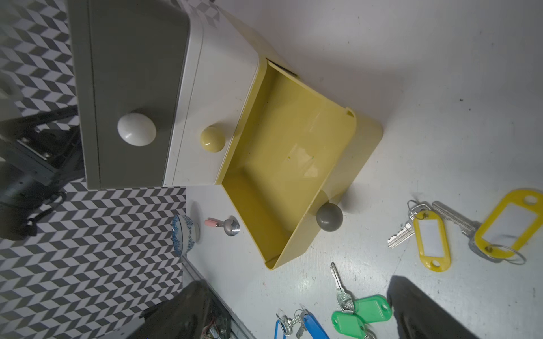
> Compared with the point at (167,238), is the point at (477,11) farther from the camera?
No
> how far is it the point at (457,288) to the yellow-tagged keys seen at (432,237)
0.039 meters
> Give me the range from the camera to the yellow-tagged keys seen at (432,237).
0.158 meters
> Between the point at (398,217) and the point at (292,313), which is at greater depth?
The point at (292,313)
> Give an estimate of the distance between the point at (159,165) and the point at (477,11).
0.325 meters
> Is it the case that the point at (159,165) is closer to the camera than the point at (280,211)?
Yes
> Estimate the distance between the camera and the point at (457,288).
0.151 meters
